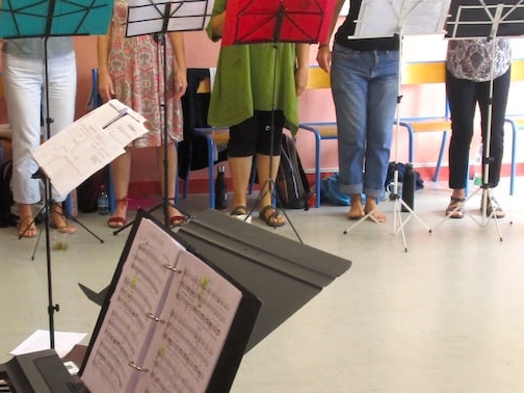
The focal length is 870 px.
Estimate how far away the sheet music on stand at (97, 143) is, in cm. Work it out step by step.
Endpoints: (46, 176), (133, 110)
Real size ≈ 28.2 cm
Size in pixels = √((133 − 46)² + (176 − 110)²) = 109 px
Distance from the camera = focal length × real size ÷ size in pixels = 870 × 28.2 ÷ 109 = 225.1 cm
